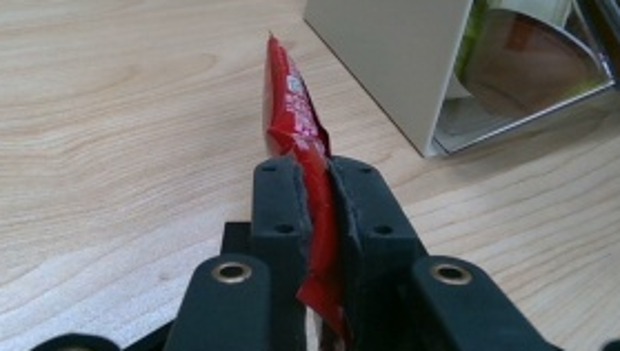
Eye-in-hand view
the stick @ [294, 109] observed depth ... 136 mm
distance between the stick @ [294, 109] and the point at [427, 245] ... 98 mm
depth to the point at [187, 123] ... 217 mm
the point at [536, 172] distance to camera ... 252 mm
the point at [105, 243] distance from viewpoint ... 168 mm
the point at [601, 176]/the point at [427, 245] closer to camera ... the point at [427, 245]
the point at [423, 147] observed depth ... 238 mm
